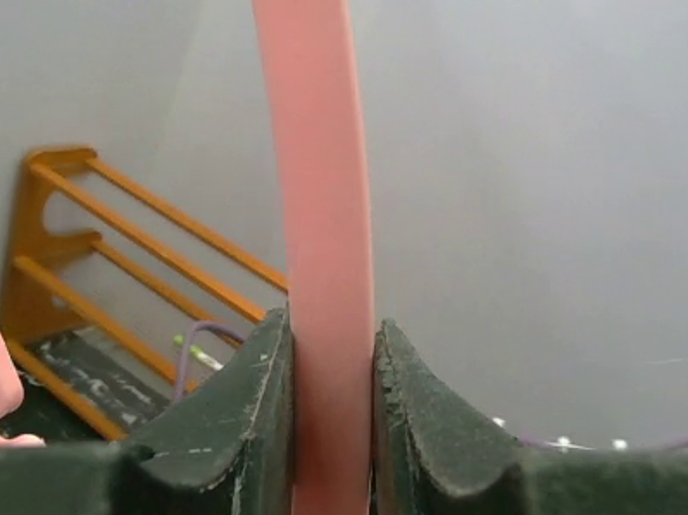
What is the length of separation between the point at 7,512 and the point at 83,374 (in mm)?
985

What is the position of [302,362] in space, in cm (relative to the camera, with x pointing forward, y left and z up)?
(12.3, 0.8, -1.9)

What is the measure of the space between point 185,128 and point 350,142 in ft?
2.981

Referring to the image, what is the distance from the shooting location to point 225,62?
91.4 centimetres

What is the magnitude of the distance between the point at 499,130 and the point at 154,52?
0.471 m

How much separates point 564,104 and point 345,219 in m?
0.639

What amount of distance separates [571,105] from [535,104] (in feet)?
0.122

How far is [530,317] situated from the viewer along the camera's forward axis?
77.2 cm

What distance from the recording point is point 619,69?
2.176ft

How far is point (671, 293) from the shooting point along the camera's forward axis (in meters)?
0.691

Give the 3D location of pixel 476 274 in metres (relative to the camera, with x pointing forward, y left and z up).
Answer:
(0.791, -0.155, -0.020)

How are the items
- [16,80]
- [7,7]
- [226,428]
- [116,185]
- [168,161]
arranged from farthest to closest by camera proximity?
[168,161], [116,185], [16,80], [7,7], [226,428]

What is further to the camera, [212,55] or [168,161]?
[168,161]

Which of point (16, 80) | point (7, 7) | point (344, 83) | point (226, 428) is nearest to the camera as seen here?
point (226, 428)

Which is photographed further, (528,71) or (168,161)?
(168,161)

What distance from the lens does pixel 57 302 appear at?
97.8 centimetres

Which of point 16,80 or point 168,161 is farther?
point 168,161

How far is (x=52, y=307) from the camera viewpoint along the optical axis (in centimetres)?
97.4

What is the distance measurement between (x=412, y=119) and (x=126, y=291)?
0.505 m

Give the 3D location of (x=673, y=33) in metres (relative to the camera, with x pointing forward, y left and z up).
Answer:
(0.633, -0.312, 0.213)

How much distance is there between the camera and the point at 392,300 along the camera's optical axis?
2.805 feet

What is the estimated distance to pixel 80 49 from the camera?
80.0 centimetres

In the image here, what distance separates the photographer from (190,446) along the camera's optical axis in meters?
0.079
